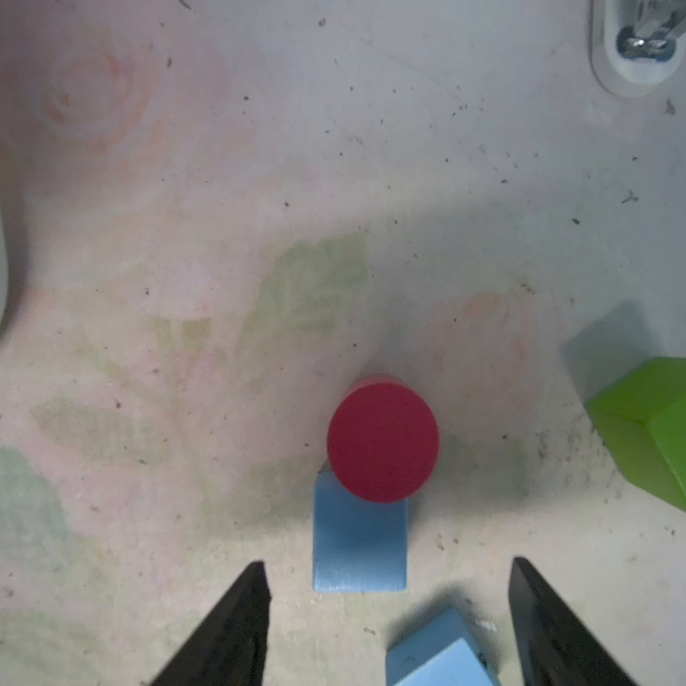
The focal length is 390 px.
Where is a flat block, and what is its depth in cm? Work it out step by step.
Location: (359, 546)
Endpoints: (313, 531), (407, 533)
Size in the image = sqrt((407 - 313)^2 + (533 - 531)^2) = 94 px
Real size ≈ 2.8 cm
Distance from the camera = focal length * real size / size in the image = 390 * 2.8 / 94 = 11.6 cm
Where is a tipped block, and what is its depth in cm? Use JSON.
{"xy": [440, 656], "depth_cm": 12.0}
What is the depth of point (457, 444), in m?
0.133
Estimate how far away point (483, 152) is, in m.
0.131
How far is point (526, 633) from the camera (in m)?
0.082
